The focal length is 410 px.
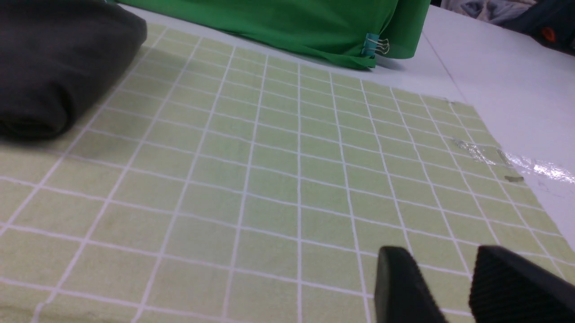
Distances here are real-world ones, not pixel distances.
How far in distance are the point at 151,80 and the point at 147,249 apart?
0.778 feet

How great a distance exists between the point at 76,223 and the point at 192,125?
0.514ft

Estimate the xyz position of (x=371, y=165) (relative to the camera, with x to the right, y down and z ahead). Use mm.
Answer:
(80, -3, 431)

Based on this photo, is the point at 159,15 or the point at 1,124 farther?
the point at 159,15

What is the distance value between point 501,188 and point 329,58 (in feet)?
1.03

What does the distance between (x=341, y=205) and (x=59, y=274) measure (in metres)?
0.22

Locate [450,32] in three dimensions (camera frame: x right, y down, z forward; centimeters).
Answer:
(38.0, -33.6, 100.7)

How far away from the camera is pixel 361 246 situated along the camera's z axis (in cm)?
33.1

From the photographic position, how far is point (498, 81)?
78.8cm

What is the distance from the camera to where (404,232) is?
0.36 m

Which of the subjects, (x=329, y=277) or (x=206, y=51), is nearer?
(x=329, y=277)

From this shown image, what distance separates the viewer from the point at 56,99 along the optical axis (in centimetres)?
31.8

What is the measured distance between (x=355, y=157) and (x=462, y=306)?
184mm

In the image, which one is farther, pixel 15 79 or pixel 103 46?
pixel 103 46

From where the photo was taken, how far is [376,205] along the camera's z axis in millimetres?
379

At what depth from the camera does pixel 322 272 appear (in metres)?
0.30

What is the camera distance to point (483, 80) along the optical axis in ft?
2.53

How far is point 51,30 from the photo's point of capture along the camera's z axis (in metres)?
0.38

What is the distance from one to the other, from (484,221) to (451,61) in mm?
500

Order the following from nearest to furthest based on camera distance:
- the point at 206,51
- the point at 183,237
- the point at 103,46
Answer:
the point at 183,237, the point at 103,46, the point at 206,51

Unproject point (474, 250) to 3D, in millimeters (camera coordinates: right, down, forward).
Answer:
(158, 72, 364)

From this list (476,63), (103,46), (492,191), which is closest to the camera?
(103,46)

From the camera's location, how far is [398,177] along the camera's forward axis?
425 millimetres
